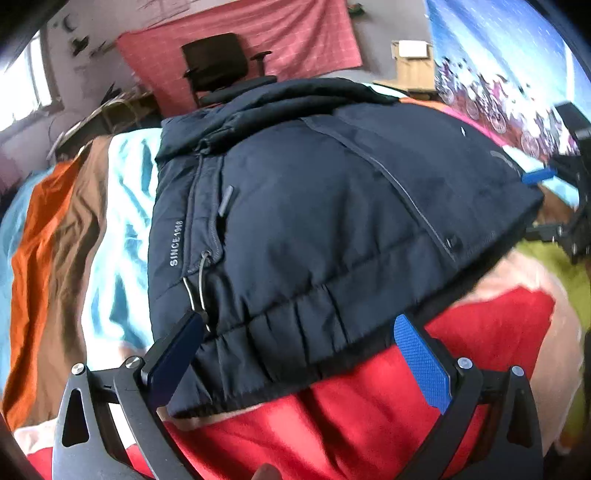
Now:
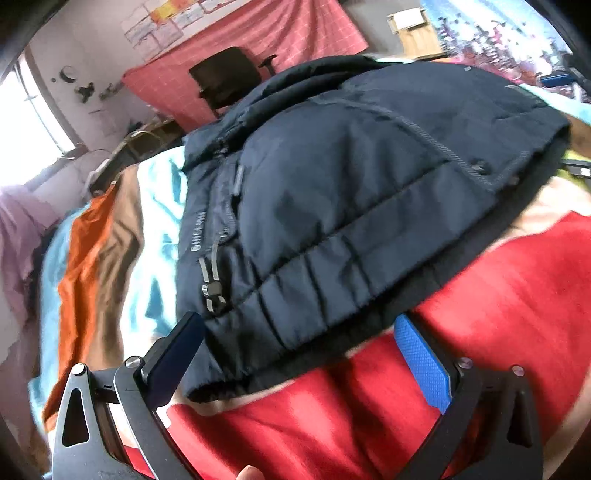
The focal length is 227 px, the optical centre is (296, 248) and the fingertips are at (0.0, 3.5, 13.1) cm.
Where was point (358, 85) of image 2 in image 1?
[353, 118]
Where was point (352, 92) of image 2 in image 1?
[347, 127]
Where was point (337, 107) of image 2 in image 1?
[335, 148]
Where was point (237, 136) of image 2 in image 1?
[222, 141]
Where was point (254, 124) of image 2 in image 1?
[243, 132]
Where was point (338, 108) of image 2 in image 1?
[337, 150]
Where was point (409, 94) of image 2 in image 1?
[403, 149]
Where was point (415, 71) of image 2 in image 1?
[412, 120]
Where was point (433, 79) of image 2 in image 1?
[427, 136]
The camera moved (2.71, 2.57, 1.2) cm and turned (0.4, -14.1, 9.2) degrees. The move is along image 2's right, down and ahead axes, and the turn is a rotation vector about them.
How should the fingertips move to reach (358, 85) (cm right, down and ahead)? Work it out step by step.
In image 1: (353, 118)
Lens distortion: too large to triangulate
Depth by eye ≈ 22.2 cm
Right of the camera ≈ 7.7 cm
Down from the camera ≈ -20.3 cm
From the fingertips = (right, down, depth) - fingertips = (7.7, -20.3, 22.2) - (0.0, 3.5, 13.1) = (7.7, -23.8, 9.1) cm
Between the fingers? no
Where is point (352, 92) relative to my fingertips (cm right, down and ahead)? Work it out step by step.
In image 1: (347, 127)
Lens distortion: too large to triangulate
Depth by eye ≈ 20.4 cm
Right of the camera ≈ 6.2 cm
Down from the camera ≈ -17.4 cm
From the fingertips = (right, down, depth) - fingertips = (6.2, -17.4, 20.4) - (0.0, 3.5, 13.1) = (6.2, -20.9, 7.3) cm
Between the fingers? no
